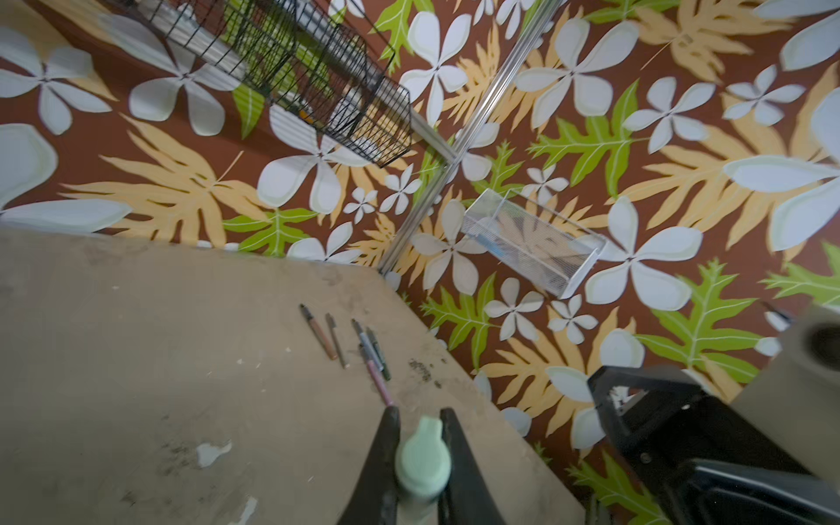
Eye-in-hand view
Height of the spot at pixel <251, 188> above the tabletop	10.7 cm
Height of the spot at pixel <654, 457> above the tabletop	26.0 cm
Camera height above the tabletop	31.6 cm
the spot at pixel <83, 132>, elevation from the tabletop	11.2 cm
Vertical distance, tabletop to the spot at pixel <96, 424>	0.0 cm
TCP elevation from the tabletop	25.2 cm
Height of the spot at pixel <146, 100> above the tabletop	17.7 cm
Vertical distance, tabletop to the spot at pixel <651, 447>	26.3 cm
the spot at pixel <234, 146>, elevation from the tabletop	16.6 cm
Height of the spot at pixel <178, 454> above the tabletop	0.0 cm
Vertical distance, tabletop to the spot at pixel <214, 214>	4.4 cm
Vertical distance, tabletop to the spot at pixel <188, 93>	20.7 cm
